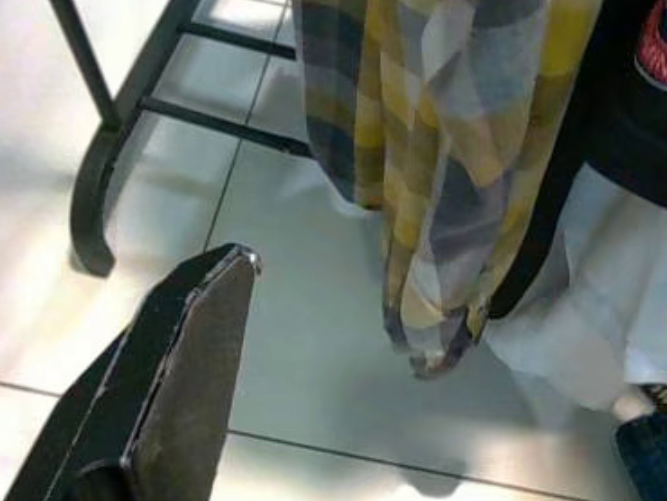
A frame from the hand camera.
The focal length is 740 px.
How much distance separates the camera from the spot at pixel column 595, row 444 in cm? 76.0
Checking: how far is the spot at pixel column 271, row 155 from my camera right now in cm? 87.9
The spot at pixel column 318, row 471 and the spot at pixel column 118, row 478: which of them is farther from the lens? spot at pixel column 318, row 471
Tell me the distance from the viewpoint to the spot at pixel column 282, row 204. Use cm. 85.7
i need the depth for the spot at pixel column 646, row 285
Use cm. 34.1
